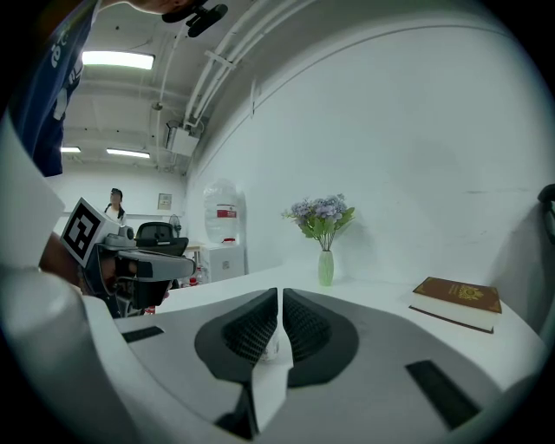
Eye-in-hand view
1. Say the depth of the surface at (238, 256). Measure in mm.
1030 millimeters or so.
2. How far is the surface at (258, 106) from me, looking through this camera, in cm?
About 106.5 centimeters from the camera.
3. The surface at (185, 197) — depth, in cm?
Maybe 418.4 centimeters.
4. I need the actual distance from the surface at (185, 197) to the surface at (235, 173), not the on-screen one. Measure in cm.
It comes to 421.9 centimeters.
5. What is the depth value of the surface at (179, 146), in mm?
Roughly 2401 millimeters from the viewpoint.
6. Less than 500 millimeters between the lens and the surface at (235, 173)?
no
